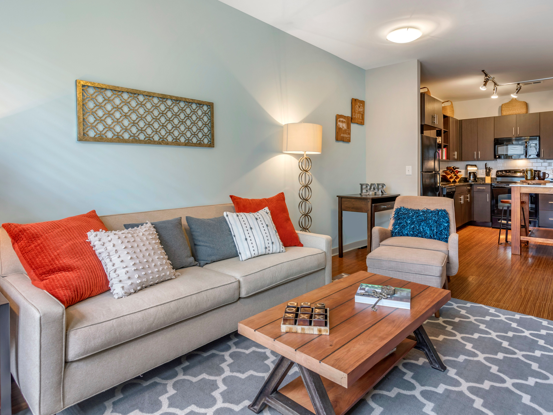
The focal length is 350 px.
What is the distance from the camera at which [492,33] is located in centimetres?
366

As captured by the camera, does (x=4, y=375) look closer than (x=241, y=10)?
Yes

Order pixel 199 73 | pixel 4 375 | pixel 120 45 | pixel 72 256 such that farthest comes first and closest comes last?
pixel 199 73 → pixel 120 45 → pixel 72 256 → pixel 4 375

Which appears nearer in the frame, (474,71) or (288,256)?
(288,256)

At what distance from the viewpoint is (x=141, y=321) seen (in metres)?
1.70

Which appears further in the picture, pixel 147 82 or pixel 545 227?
pixel 545 227

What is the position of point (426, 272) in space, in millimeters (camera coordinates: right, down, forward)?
(1145, 493, 2634)

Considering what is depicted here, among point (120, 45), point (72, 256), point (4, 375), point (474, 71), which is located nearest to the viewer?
point (4, 375)

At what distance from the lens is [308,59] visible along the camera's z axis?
13.2ft

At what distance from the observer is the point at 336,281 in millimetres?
2191

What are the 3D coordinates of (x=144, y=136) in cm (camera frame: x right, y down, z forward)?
(-98, -52, 263)

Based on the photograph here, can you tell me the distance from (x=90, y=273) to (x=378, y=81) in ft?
14.5

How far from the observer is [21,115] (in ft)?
6.92

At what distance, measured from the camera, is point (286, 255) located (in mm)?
2640

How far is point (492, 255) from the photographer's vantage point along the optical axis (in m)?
4.40

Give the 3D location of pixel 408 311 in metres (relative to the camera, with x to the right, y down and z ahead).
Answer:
(0.65, 0.51, 1.70)

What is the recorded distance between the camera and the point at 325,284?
2.92 m

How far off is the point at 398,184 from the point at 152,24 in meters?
3.56

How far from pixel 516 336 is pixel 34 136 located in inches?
129

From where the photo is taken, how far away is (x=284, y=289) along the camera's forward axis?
2521mm

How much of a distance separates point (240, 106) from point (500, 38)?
9.81 feet

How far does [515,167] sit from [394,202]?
12.9 ft

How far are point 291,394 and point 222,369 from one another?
1.75 ft
